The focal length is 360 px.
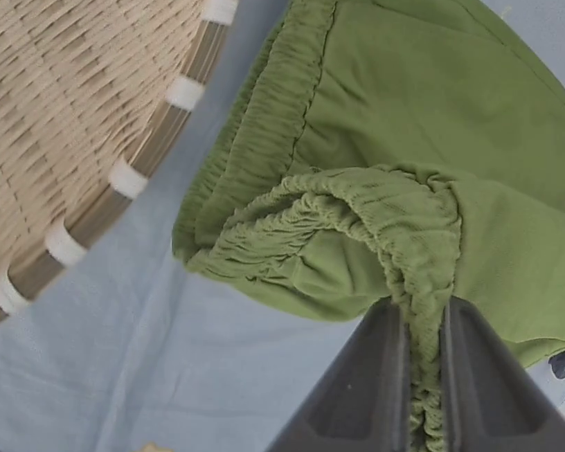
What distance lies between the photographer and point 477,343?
7.1 centimetres

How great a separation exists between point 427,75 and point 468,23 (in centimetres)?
5.2

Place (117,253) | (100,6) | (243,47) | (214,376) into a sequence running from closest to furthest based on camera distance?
(100,6) < (243,47) < (117,253) < (214,376)

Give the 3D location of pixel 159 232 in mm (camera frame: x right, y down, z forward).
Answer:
(-66, 5, 205)

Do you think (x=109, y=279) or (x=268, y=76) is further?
(x=109, y=279)

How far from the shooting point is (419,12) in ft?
0.584

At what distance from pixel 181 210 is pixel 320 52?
0.350 ft

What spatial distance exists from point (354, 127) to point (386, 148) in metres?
0.026

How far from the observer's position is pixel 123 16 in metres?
0.141

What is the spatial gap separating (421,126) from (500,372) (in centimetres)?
17.8

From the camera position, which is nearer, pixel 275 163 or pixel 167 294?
pixel 275 163

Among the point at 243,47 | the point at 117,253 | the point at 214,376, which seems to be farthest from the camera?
the point at 214,376

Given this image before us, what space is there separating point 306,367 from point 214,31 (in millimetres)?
260

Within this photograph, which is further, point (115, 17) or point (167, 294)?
point (167, 294)

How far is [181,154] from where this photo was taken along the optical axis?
7.48 inches

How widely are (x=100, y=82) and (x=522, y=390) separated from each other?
0.176 meters

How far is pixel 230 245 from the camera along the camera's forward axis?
0.177 metres

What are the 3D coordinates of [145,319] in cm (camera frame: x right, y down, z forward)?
(-8.2, 5.6, 22.6)

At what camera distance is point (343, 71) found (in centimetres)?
17.7

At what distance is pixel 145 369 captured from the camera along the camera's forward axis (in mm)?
241

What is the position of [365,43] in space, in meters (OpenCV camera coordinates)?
(0.041, -0.098, 0.175)

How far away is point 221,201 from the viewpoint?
183mm

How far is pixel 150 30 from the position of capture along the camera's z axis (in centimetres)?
14.0
